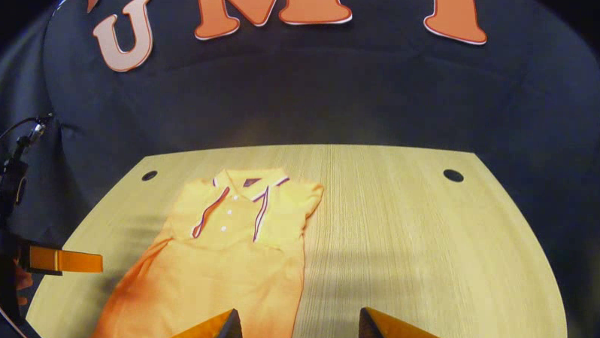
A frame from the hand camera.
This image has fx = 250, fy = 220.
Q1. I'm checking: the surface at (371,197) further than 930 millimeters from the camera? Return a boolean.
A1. false

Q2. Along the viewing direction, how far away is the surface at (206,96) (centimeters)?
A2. 61.7

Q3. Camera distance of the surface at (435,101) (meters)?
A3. 0.532

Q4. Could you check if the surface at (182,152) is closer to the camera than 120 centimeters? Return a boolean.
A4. true

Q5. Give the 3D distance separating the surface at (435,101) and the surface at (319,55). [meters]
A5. 0.308

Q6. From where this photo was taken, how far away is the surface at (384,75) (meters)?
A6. 0.520

